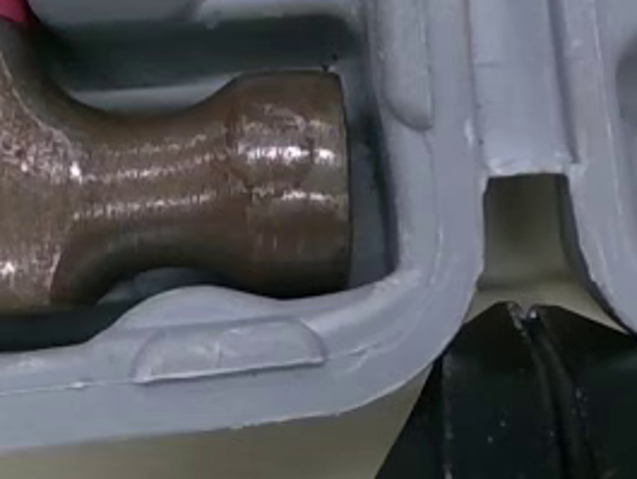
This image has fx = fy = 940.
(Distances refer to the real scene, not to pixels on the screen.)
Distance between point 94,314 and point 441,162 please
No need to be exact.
4 cm
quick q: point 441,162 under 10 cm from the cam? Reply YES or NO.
YES
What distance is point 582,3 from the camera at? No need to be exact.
8 cm
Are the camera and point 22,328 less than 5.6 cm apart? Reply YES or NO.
NO
